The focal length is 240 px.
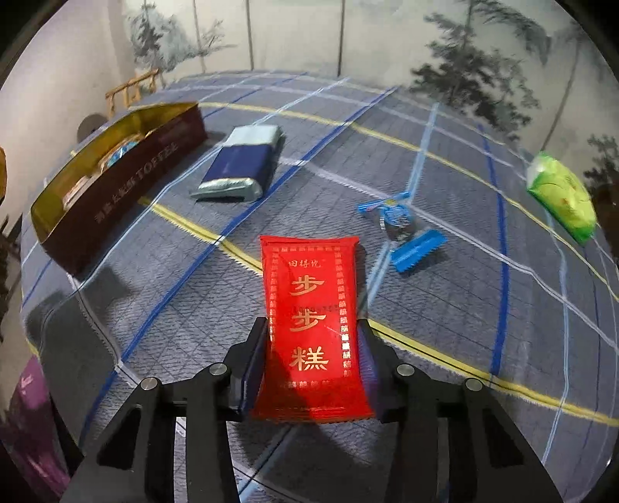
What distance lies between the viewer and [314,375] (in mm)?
102

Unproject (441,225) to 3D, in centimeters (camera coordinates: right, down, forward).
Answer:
(10.8, -3.0, 17.5)

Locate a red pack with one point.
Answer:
[310,310]

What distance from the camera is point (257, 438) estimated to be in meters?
0.096

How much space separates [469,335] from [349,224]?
116 millimetres

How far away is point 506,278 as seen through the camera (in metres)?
0.148

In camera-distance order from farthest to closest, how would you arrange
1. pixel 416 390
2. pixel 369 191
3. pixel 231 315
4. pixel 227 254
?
1. pixel 369 191
2. pixel 227 254
3. pixel 231 315
4. pixel 416 390

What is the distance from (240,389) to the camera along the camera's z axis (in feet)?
0.221

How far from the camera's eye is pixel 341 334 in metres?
0.113

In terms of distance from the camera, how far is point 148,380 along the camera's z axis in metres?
0.062

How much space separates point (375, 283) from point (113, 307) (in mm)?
190

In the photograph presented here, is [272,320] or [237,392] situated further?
[272,320]

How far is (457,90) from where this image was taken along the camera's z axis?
0.611m

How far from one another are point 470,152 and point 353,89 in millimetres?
252

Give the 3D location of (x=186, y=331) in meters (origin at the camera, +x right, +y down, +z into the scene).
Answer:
(-0.075, 0.042, 0.126)

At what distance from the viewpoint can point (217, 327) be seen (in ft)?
0.423

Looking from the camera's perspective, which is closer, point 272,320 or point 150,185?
point 272,320
